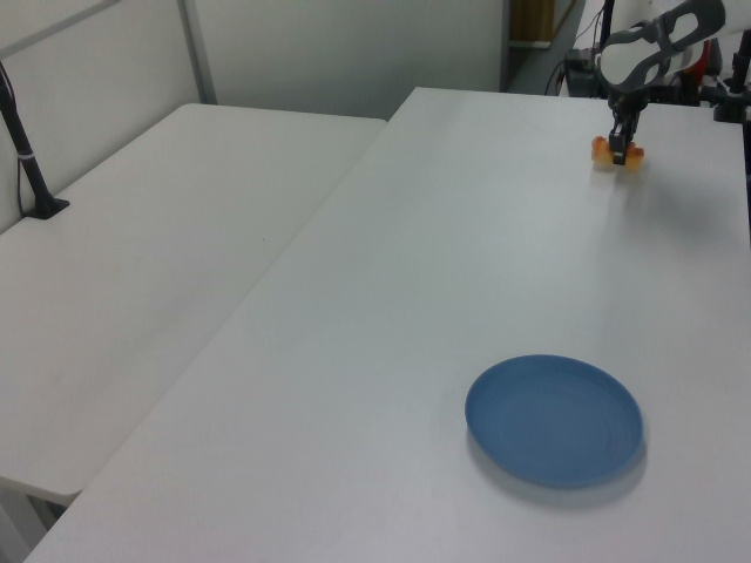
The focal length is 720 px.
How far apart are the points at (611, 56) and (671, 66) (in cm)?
10.5
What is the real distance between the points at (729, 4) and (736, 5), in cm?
1.0
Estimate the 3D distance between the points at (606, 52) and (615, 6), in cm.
12.5
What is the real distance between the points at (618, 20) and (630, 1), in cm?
4.0
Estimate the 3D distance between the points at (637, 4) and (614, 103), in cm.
20.2
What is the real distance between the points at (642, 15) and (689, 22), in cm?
20.1
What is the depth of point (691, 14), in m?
1.052
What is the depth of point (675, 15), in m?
1.076
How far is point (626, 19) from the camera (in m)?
1.260
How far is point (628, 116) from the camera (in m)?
1.394
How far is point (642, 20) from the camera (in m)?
1.249
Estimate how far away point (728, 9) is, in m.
1.019
